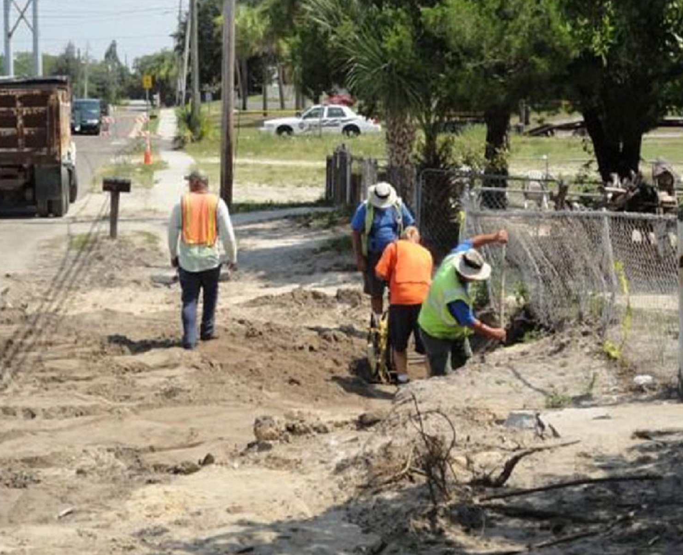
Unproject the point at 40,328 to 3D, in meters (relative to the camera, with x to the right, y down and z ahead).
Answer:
(-3.31, 0.57, 16.47)

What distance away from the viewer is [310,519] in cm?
890

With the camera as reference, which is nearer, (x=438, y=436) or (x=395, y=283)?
(x=438, y=436)

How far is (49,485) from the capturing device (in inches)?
400

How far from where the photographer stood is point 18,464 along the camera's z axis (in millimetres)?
10698

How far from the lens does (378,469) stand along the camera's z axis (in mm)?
9585

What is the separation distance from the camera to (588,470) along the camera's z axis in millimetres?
9165

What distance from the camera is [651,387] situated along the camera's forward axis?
1180cm

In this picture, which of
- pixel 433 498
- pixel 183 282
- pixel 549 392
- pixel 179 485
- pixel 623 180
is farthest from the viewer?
pixel 623 180

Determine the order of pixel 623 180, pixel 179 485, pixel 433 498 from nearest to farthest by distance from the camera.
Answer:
pixel 433 498 < pixel 179 485 < pixel 623 180

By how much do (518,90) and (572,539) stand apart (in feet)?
43.4

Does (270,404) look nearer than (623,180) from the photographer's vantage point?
Yes

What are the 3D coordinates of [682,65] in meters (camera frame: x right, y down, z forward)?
(4.19, -2.60, 18.46)

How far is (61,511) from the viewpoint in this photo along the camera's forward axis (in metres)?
9.46

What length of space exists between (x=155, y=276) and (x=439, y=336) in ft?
28.1

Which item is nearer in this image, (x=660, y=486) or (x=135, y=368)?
(x=660, y=486)

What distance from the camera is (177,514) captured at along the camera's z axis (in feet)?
30.0

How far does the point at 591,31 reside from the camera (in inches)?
368

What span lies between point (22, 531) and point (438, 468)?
2491 millimetres

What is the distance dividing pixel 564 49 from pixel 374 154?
1158 inches

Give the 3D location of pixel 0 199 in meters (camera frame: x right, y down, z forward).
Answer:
(-7.00, -1.61, 30.72)

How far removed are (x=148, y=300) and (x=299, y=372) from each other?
5.25 metres

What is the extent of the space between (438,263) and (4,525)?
1251 cm
